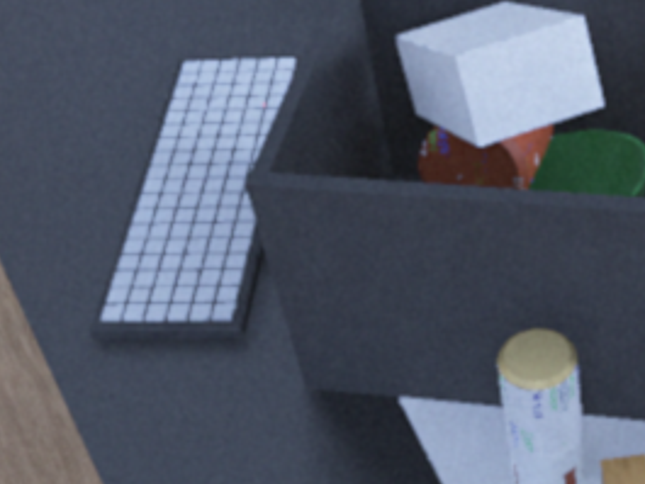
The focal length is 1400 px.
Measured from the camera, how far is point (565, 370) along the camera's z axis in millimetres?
913

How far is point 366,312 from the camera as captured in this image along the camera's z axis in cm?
103.0

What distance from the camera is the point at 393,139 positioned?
4.076 feet

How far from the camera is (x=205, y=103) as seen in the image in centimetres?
137.0

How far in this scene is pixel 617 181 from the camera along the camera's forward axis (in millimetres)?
1120

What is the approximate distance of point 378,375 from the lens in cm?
108.1

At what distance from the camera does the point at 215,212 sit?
1.260 m

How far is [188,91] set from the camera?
1.388 meters

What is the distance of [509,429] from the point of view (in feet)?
3.164
